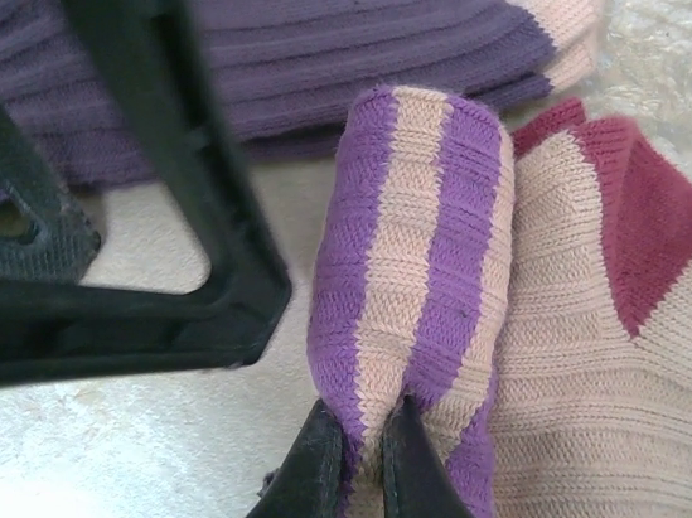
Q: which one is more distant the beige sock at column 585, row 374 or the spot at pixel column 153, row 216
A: spot at pixel column 153, row 216
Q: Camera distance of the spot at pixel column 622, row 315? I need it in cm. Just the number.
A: 10
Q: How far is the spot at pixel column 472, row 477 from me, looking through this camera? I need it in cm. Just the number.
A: 9
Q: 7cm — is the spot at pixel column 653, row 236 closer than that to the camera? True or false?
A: false
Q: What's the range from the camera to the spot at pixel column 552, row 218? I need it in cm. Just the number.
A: 11
